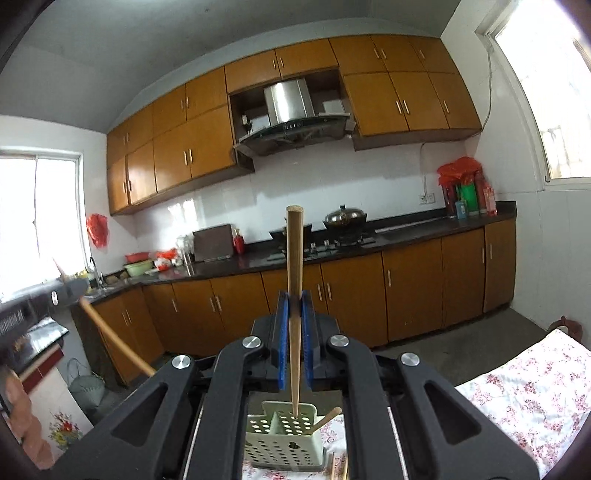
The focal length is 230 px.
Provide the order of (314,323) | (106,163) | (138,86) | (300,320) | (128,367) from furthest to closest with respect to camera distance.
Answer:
(106,163) → (138,86) → (128,367) → (300,320) → (314,323)

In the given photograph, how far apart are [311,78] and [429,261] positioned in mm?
1597

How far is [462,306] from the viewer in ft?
4.047

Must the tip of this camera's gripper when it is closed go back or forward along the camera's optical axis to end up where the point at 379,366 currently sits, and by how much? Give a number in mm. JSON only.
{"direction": "back", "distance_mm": 59}

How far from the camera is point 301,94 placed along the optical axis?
147.6 cm

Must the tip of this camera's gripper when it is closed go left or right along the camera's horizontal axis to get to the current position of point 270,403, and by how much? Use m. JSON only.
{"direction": "left", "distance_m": 0.037}

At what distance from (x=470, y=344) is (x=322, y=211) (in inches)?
60.88

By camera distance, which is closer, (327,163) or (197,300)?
(197,300)

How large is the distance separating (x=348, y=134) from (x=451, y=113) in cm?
91.5

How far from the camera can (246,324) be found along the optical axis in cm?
147.1

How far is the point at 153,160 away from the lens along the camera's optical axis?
5.444ft

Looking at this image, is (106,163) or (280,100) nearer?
(280,100)

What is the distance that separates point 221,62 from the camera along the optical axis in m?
1.492

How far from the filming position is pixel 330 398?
1.037 metres

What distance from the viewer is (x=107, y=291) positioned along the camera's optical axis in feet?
4.330

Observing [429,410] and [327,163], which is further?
[327,163]

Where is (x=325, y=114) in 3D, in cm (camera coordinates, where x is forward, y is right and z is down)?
(133.3, 19.8, -82.7)

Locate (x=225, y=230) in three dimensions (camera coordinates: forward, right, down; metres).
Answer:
(1.964, -0.622, -0.079)

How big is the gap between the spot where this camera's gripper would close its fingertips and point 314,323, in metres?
0.039

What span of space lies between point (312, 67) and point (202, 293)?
1881 mm

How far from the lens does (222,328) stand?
4.943 feet

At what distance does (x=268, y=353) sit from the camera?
77 mm

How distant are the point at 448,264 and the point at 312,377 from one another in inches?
59.73

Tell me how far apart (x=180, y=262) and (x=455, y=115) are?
278.2 centimetres

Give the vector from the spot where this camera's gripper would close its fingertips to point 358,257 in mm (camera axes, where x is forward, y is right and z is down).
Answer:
(1182, 375, 70)

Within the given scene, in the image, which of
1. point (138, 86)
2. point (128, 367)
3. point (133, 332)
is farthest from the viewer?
point (138, 86)

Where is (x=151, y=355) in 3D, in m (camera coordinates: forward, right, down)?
(1.486, -1.237, 0.997)
